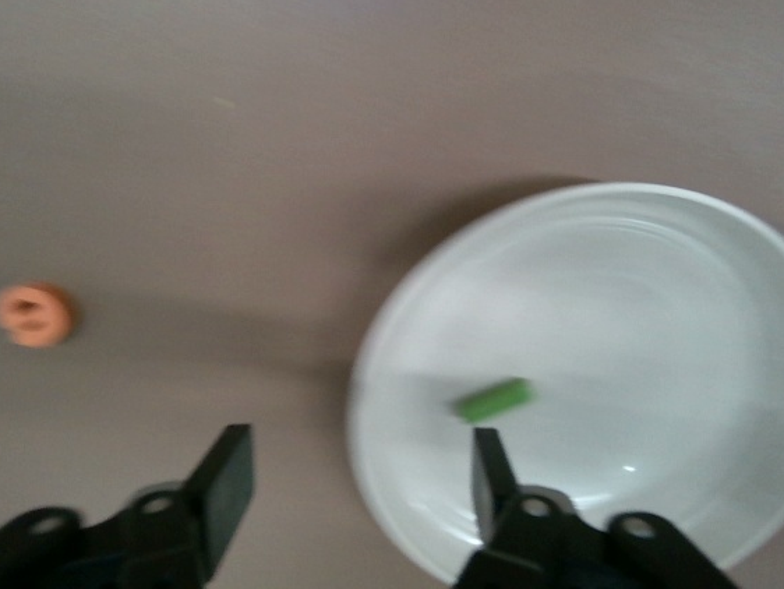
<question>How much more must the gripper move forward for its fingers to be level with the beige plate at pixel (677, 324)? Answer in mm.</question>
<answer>63 mm.</answer>
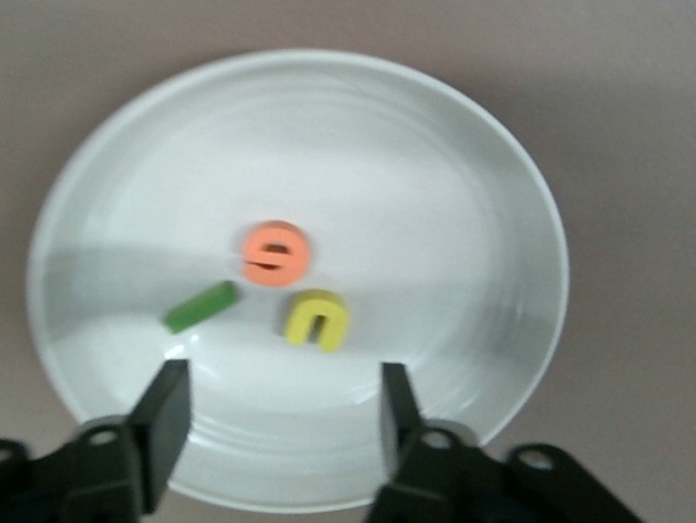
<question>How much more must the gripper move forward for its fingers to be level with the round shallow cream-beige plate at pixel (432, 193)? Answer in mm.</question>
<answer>49 mm.</answer>
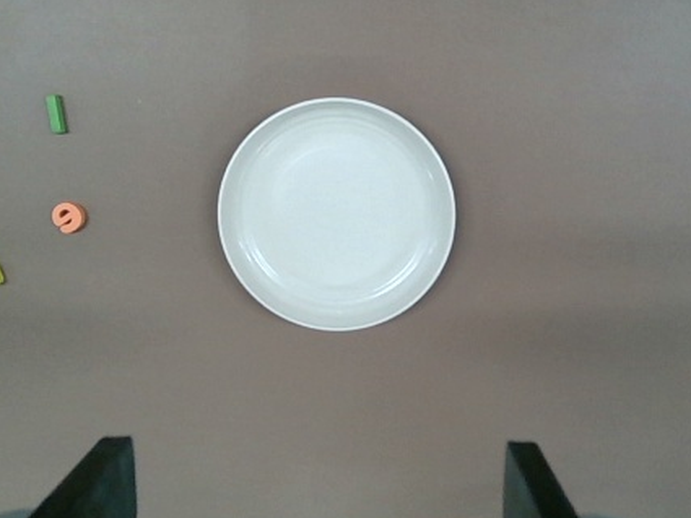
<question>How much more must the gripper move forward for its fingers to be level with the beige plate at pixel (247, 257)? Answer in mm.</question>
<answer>382 mm.</answer>
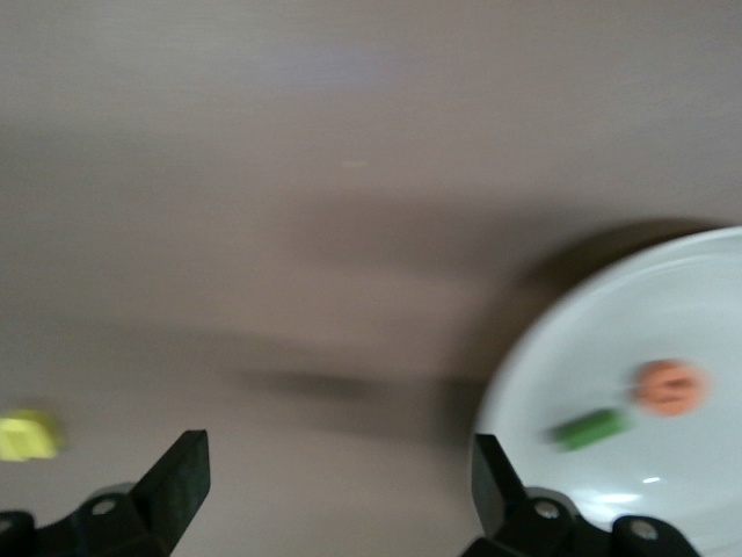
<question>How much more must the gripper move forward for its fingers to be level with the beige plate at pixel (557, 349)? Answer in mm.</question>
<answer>32 mm.</answer>
